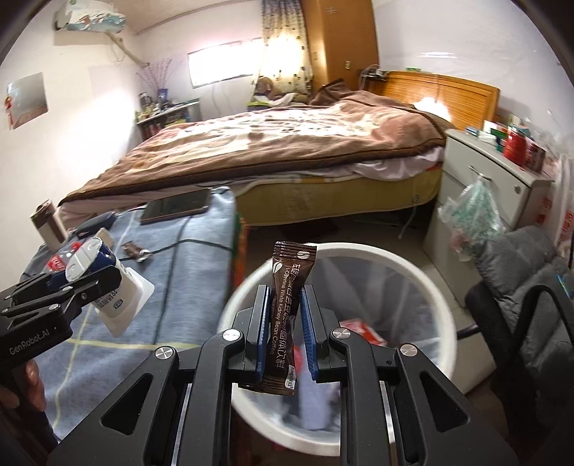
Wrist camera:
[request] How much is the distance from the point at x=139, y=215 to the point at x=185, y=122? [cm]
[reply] 220.4 centimeters
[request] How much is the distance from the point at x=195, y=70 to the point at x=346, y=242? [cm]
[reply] 269.6 centimeters
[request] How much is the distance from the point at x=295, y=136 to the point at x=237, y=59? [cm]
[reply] 211.7 centimeters
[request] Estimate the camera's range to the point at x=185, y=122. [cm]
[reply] 206.2 centimeters
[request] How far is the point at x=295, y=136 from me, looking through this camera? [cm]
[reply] 89.3 centimeters
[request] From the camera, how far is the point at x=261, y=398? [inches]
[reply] 6.8 inches
